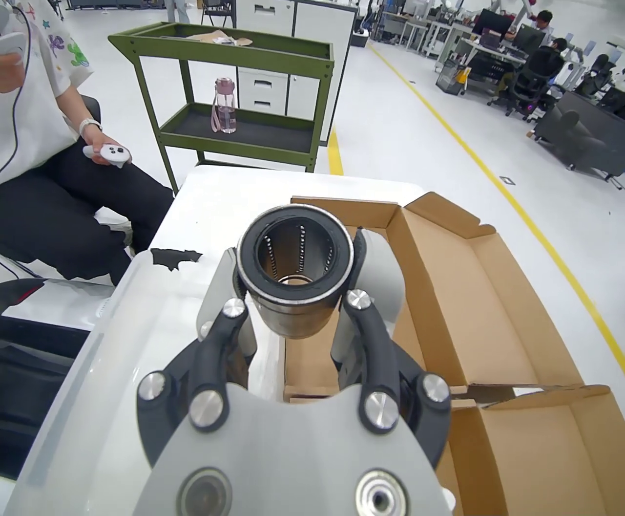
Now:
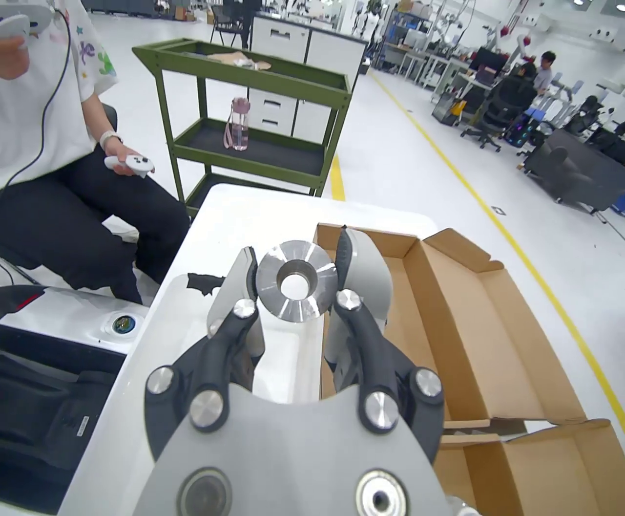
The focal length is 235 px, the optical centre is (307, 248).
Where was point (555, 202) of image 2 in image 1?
[567, 169]
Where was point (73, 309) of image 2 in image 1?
[70, 298]
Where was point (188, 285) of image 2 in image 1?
[154, 261]
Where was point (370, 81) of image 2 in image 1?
[370, 53]
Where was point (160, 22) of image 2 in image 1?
[150, 11]
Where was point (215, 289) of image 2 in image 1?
[180, 264]
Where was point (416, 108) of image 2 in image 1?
[419, 78]
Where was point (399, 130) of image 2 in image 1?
[401, 103]
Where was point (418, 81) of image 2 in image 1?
[421, 50]
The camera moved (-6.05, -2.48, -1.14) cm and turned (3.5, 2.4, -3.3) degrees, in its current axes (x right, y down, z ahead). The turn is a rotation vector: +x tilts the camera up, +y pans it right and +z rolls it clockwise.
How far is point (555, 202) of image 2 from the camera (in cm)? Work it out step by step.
Same point in image 1: (567, 169)
Lens distortion: too large to triangulate
Depth by eye ≈ 239.4 cm
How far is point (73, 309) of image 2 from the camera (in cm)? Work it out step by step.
Same point in image 1: (70, 298)
Lens distortion: too large to triangulate
Depth by eye ≈ 55.5 cm
